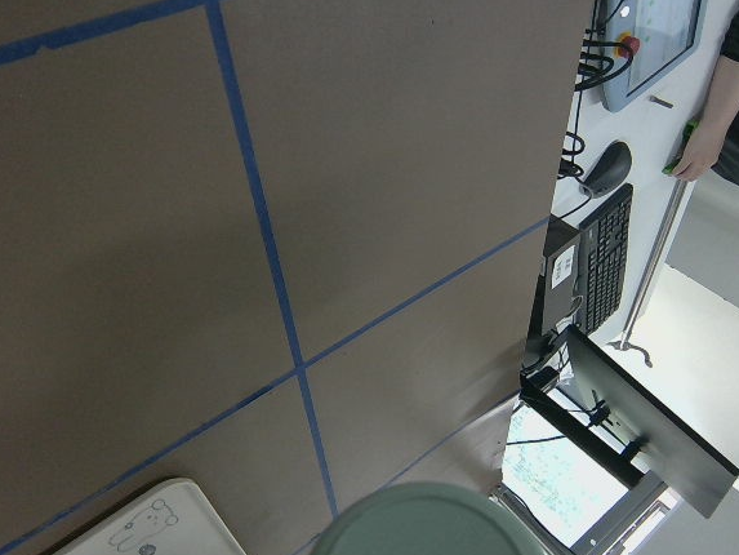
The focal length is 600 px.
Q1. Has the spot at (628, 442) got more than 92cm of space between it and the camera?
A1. yes

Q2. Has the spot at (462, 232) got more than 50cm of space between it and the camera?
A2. yes

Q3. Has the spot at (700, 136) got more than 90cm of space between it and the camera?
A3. yes

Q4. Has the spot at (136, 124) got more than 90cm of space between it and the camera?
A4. no

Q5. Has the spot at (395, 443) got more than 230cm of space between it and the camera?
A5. no

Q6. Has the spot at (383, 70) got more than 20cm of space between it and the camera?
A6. yes

